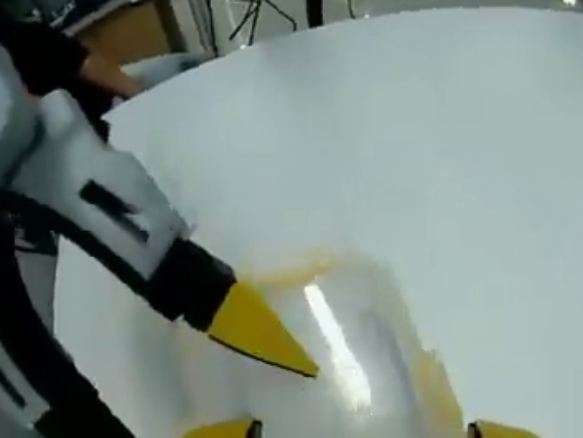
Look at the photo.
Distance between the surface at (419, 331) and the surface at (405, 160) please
149 mm
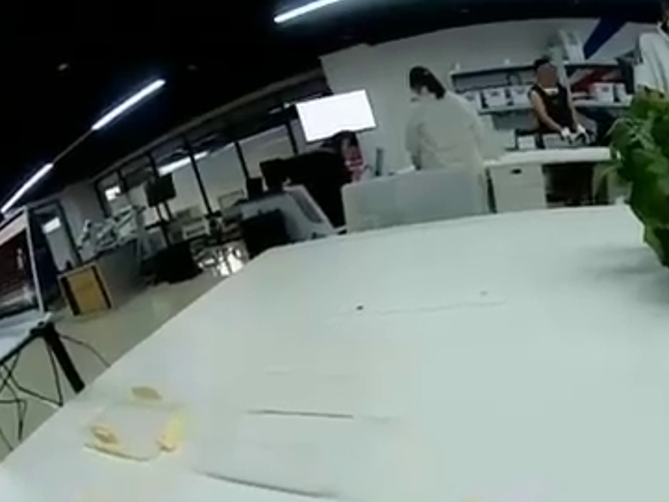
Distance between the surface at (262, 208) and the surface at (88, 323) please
2553 mm
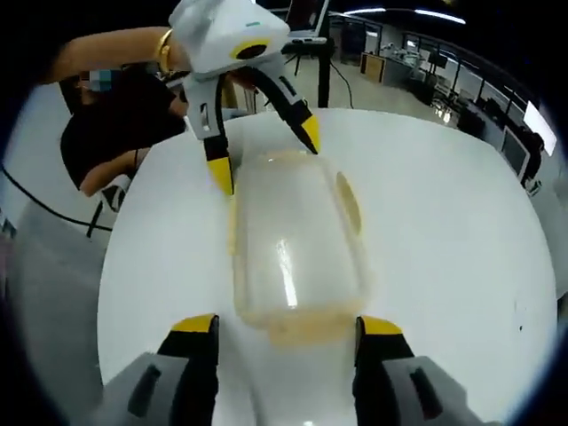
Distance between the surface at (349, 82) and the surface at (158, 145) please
3799 mm
